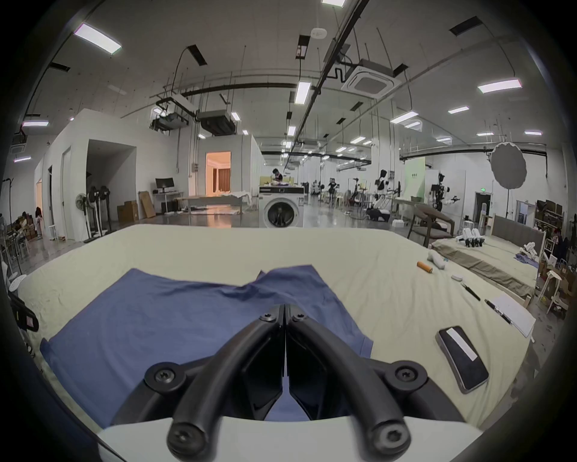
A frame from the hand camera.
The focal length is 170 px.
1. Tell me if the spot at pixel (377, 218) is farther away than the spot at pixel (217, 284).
Yes
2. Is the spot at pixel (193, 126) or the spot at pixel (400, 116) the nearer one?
The spot at pixel (400, 116)
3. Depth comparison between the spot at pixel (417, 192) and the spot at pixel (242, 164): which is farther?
The spot at pixel (242, 164)
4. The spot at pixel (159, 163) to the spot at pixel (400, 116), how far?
~8.42 m
